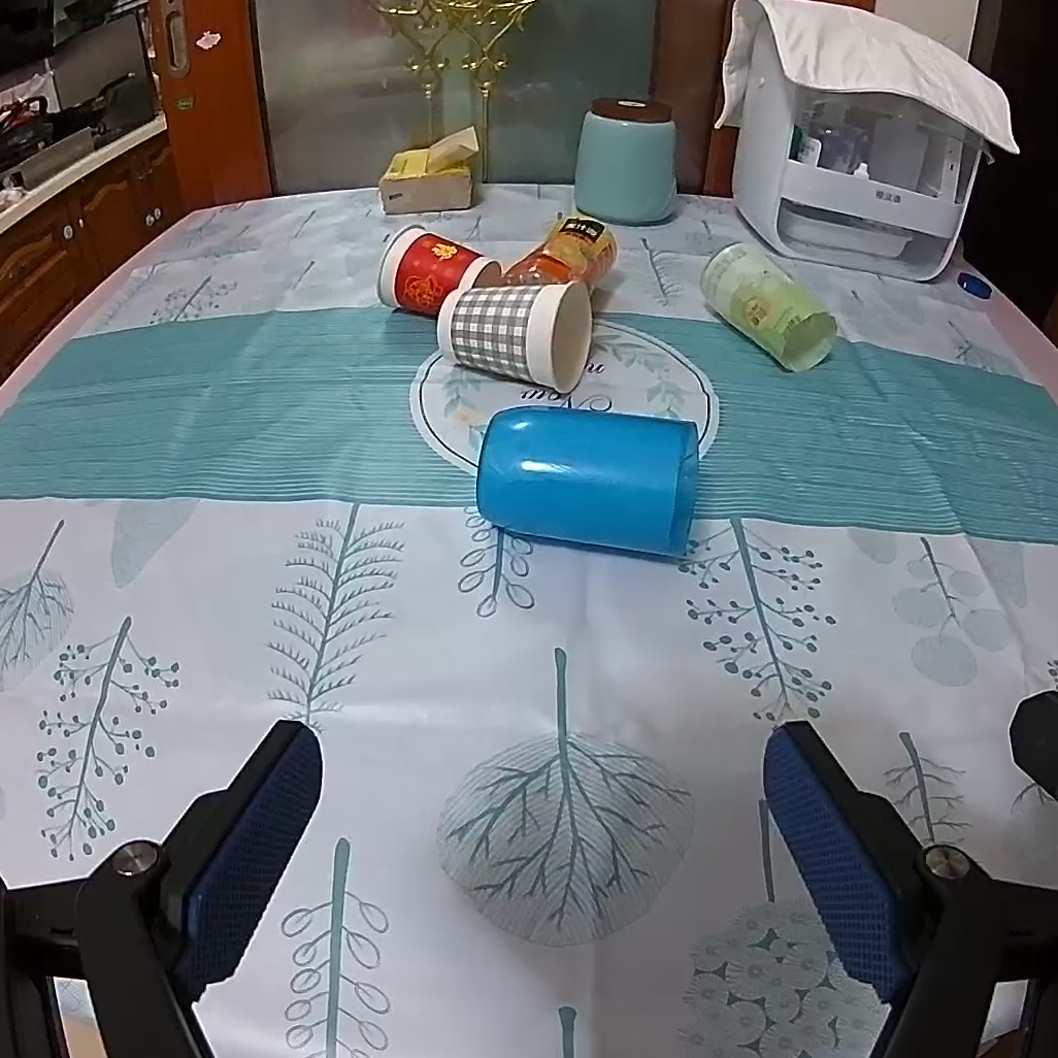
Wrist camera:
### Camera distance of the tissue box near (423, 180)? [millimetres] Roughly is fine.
About 601 mm

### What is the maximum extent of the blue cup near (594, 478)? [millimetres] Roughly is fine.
About 100 mm

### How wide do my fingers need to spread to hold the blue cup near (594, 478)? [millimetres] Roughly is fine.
About 62 mm

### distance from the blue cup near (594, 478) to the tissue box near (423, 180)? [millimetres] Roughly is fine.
About 518 mm

